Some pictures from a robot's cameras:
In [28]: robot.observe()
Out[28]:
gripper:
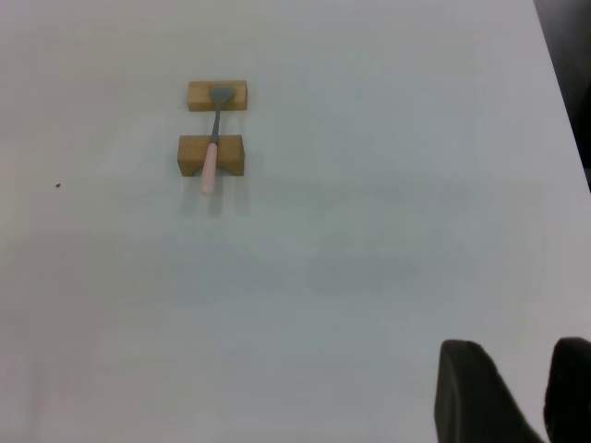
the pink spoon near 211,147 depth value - 529 millimeters
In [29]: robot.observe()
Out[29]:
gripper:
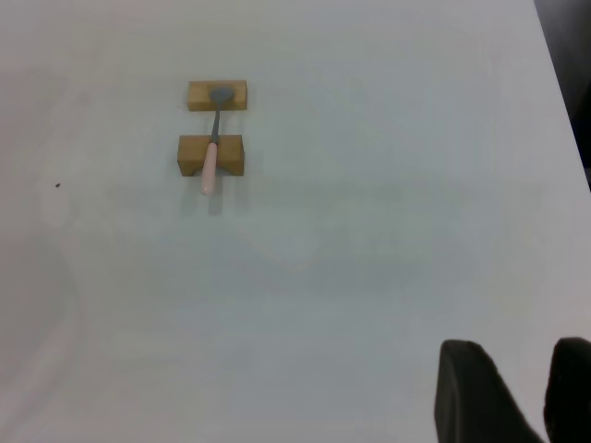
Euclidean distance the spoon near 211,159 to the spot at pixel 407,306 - 220 millimeters
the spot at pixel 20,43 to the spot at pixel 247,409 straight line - 494 millimeters
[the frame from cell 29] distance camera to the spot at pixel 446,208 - 535 millimeters
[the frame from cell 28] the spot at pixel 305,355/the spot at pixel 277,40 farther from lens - The spot at pixel 277,40
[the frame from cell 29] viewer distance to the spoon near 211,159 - 518 millimeters
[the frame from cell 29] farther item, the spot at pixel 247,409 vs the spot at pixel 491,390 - The spot at pixel 247,409
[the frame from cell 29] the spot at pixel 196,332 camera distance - 475 millimeters
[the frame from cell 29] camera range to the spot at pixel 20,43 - 649 millimeters
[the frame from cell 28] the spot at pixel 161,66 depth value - 630 millimeters
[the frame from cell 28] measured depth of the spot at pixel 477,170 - 557 millimeters
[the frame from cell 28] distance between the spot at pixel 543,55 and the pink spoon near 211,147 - 392 millimeters
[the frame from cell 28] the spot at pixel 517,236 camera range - 519 millimeters
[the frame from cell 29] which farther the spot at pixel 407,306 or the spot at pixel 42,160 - The spot at pixel 42,160
